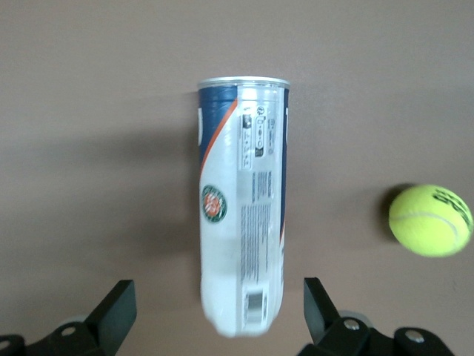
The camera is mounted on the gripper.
> Please give the three-axis offset from the jaws to the can at <242, 114>. I need it in centimetres. Digits only. Use signs: + is left and down and forward.
(-1.4, -10.0, 5.2)
> In the wrist cam view, is the tennis ball at <430, 220> up or down from where the gripper points, and by how much? I need it in centimetres. Digits only. Positive means down.
-1.3
> How big is the sideways gap from the hand to the tennis ball at <430, 220>, and which way? I need it in centimetres. Digits only. Count left as positive.
-18.1
> If the hand keeps moving straight where it points, how far until the fingertips are level with the tennis ball at <430, 220>? I need it in centimetres. Digits only.
8.7
